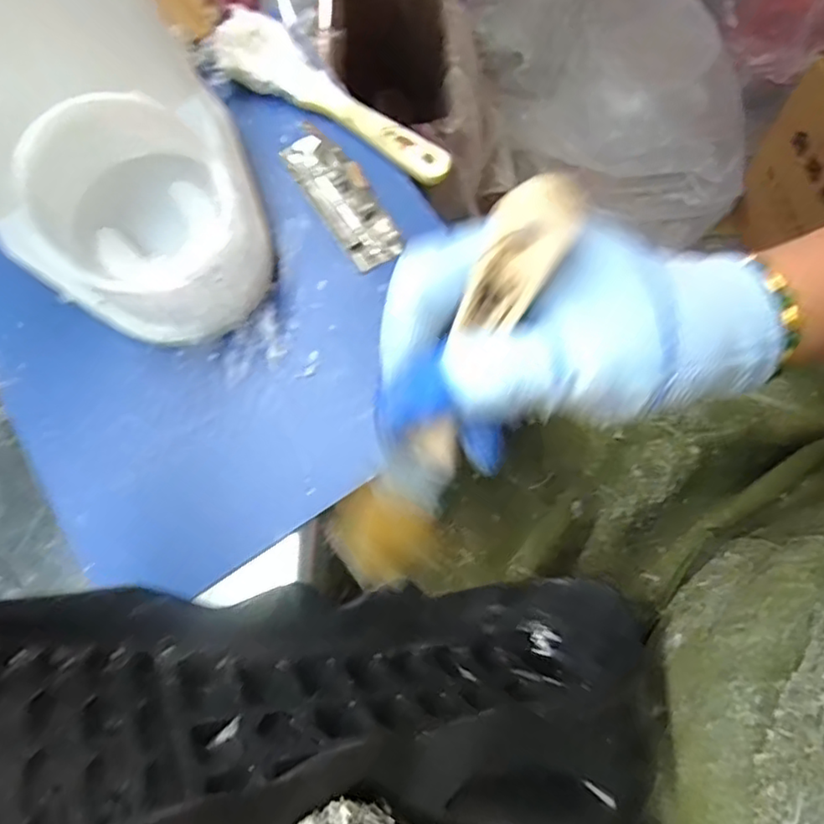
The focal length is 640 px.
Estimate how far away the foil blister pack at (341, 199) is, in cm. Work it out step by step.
Edges: (304, 126), (396, 257)
Actual size across the view ≈ 9.4 cm
Apparent size = √((396 − 304)² + (257 − 126)²) = 160 px
Depth = focal length × actual size ÷ apparent size = 640 × 9.4 ÷ 160 = 37.6 cm
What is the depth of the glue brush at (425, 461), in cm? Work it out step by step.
Edges: (569, 175), (357, 581)
Actual size across the view ≈ 15.5 cm
Apparent size = √((569 − 357)² + (581 − 175)²) = 458 px
Depth = focal length × actual size ÷ apparent size = 640 × 15.5 ÷ 458 = 21.7 cm
